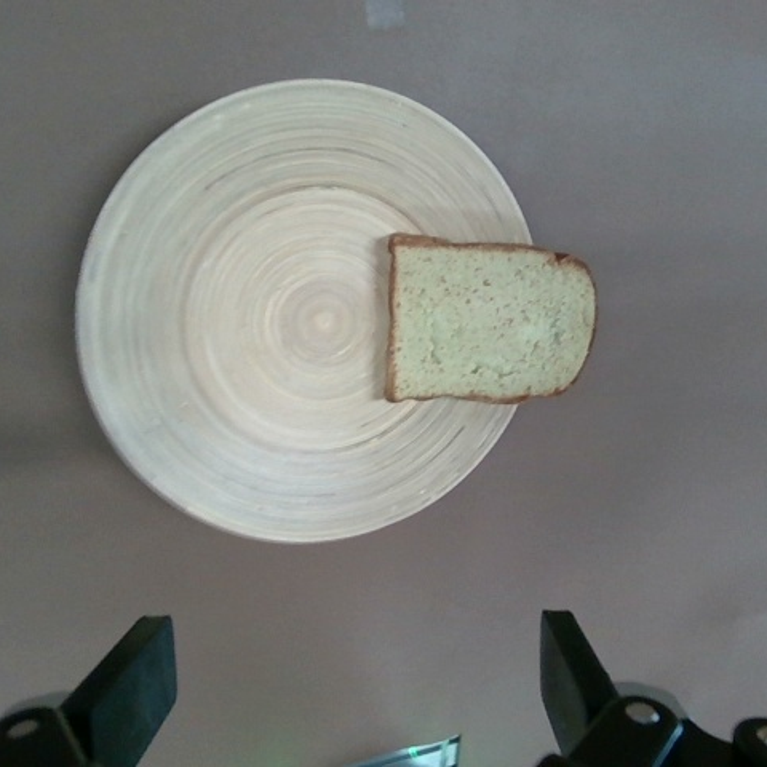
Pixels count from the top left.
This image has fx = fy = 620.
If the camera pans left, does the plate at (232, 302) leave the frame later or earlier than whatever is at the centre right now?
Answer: later
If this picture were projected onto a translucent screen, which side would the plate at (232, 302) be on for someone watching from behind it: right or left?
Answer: right
